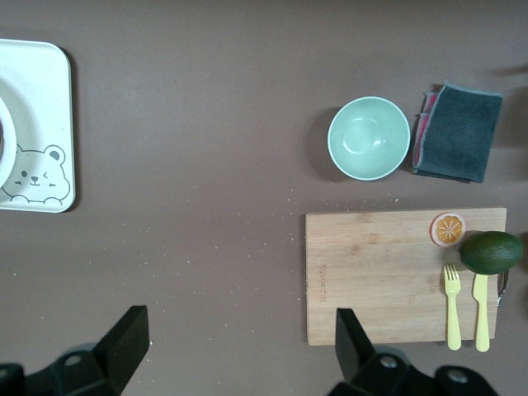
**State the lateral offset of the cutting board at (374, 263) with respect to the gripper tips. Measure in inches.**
Estimate: 7.7 in right.

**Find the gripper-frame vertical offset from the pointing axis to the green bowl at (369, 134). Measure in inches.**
Move 4.8 in up.

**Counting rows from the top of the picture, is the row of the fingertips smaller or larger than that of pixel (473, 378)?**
The row number is smaller for the fingertips.

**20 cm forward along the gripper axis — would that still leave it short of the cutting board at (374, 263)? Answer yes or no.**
Yes

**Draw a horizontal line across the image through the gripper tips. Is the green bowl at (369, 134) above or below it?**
In the image, the green bowl at (369, 134) is above the gripper tips.

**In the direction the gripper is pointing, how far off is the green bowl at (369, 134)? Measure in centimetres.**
Still 34.9 cm.

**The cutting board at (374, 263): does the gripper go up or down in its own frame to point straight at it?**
Move down.

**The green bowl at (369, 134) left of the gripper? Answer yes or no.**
No

